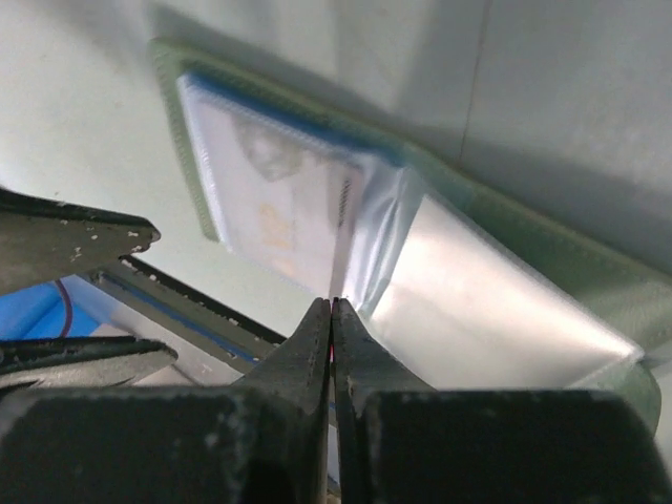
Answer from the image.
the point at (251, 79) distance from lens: 12.6 cm
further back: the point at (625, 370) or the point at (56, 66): the point at (56, 66)
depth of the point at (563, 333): 12.9 cm
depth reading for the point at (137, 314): 46.8 cm
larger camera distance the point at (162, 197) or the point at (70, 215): the point at (162, 197)
